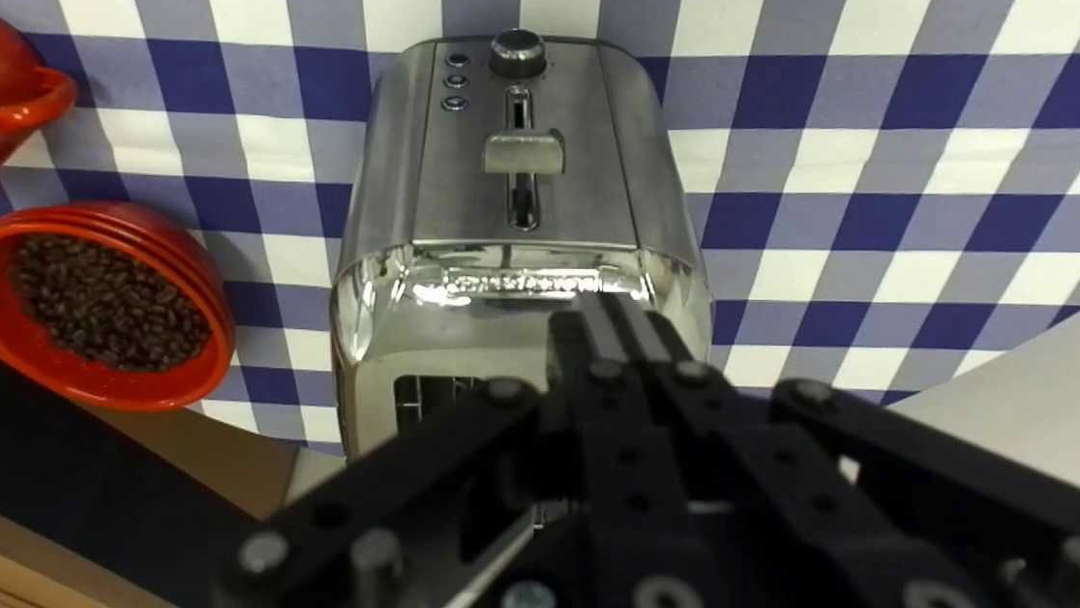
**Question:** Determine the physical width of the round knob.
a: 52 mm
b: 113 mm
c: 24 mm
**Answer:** c

